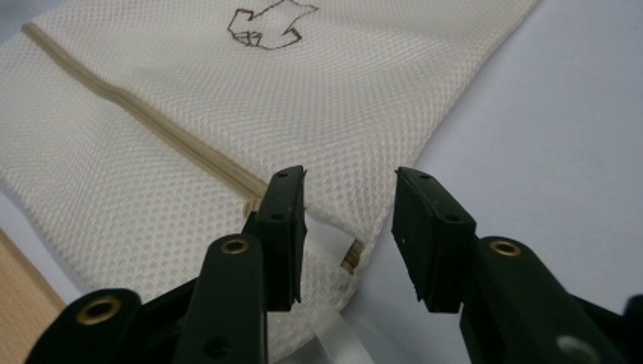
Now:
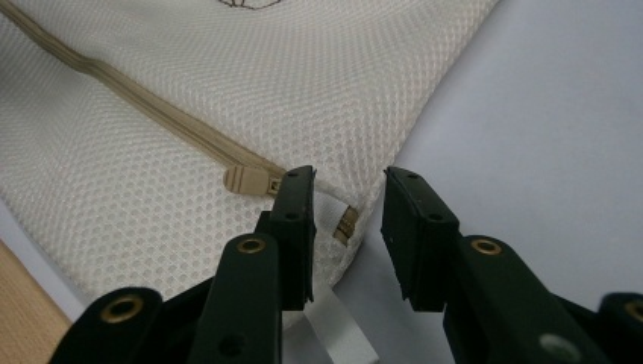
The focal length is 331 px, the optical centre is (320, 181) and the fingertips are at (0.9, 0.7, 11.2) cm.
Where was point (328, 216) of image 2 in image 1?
[337, 246]
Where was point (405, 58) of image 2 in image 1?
[406, 107]
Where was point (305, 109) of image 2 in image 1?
[318, 150]
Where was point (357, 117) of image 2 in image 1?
[364, 159]
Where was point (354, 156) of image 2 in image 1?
[360, 195]
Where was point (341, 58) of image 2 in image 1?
[349, 103]
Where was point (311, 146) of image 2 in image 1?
[323, 183]
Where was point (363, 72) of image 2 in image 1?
[369, 117]
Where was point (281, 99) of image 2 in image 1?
[295, 138]
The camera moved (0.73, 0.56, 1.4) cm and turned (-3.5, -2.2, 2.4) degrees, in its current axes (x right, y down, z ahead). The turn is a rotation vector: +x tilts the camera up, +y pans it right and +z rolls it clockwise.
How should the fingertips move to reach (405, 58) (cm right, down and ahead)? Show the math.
In image 1: (406, 107)
Lens distortion: small
Corrected for the turn = (406, 107) rotated by (3.5, 2.2, -2.4) degrees = (418, 81)
Shift in y = 81 - 58 = 23 px
Pixels from centre = 81 - 181 = -100 px
Depth = (focal length · move down - pixels from centre · move ahead) / shift = (331 · 0.56 - (-100) · 1.4) / 23 = (185.36 - (-140)) / 23 = 325.36 / 23 = 14.1 cm
Right of the camera = (x - centre x) · depth / focal length = (405 - 320) · 14.1 / 331 = 3.6 cm
Down from the camera = (y - centre y) · depth / focal length = (58 - 181) · 14.1 / 331 = -5.2 cm
From the fingertips = (right, down, depth) - fingertips = (3.6, -5.2, 14.1) - (0.9, 0.7, 11.2) = (2.7, -5.9, 2.9) cm
Is that point where the fingertips would close? no
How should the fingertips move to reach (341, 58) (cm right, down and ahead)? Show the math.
In image 1: (349, 103)
Lens distortion: small
Corrected for the turn = (349, 103) rotated by (3.5, 2.2, -2.4) degrees = (359, 80)
Shift in y = 80 - 58 = 22 px
Pixels from centre = 80 - 181 = -101 px
Depth = (focal length · move down - pixels from centre · move ahead) / shift = (331 · 0.56 - (-101) · 1.4) / 22 = (185.36 - (-141.4)) / 22 = 326.76 / 22 = 14.9 cm
Right of the camera = (x - centre x) · depth / focal length = (341 - 320) · 14.9 / 331 = 0.9 cm
Down from the camera = (y - centre y) · depth / focal length = (58 - 181) · 14.9 / 331 = -5.5 cm
From the fingertips = (right, down, depth) - fingertips = (0.9, -5.5, 14.9) - (0.9, 0.7, 11.2) = (0.0, -6.2, 3.7) cm
Is that point where the fingertips would close? no
